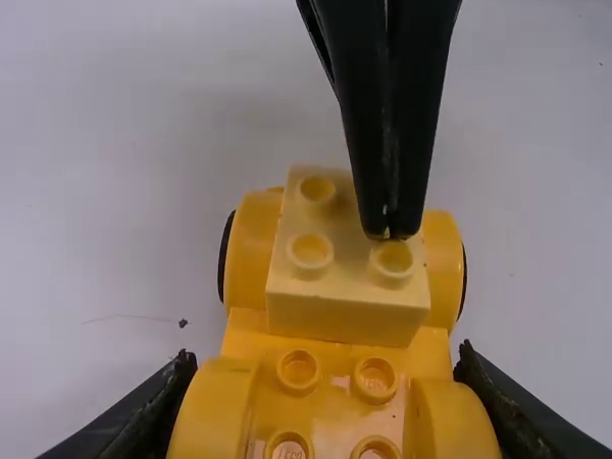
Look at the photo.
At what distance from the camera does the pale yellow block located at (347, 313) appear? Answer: 3.2 in
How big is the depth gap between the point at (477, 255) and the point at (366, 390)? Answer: 1.9 in
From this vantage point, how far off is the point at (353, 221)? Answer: 3.4 in
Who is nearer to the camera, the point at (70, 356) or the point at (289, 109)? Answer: the point at (70, 356)
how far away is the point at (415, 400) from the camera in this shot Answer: 3.2 in
